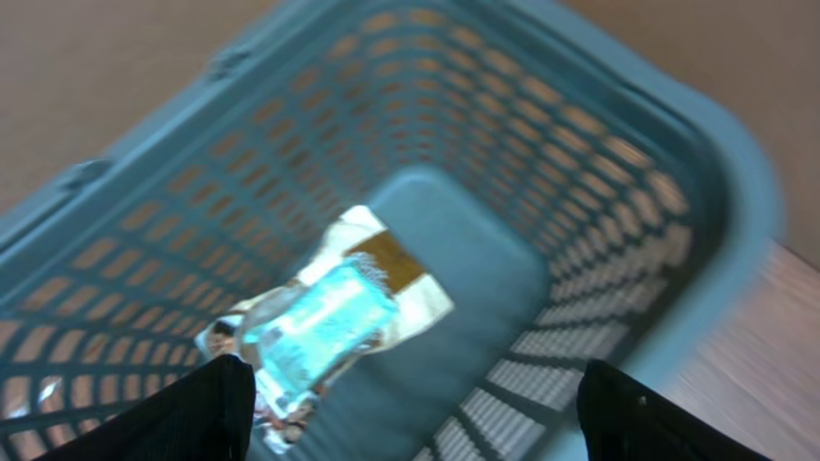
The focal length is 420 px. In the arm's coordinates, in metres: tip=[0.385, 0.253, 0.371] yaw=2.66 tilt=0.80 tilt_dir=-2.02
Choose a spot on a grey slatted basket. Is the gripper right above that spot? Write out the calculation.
Grey slatted basket: pixel (565, 181)
Going straight down, the gripper lands at: (419, 380)
Gap right in the picture ≈ 0.116 m
Gap up in the picture ≈ 0.150 m
Picture right, in the arm's axes = (cos(yaw), sin(yaw)) = (cos(2.66), sin(2.66)) = (-0.886, 0.463)
Picture up, in the arm's axes = (-sin(yaw), cos(yaw)) = (-0.463, -0.886)
Move = gap right × picture right + gap up × picture up = 0.116 × (-0.886, 0.463) + 0.150 × (-0.463, -0.886) = (-0.172, -0.079) m
New position = tip + move = (0.385, 0.253) + (-0.172, -0.079) = (0.213, 0.174) m
Length of the move = √((-0.172)² + (-0.079)²) = 0.189 m
Lined up (within 0.02 m)? 0.189 ≥ 0.02, so no
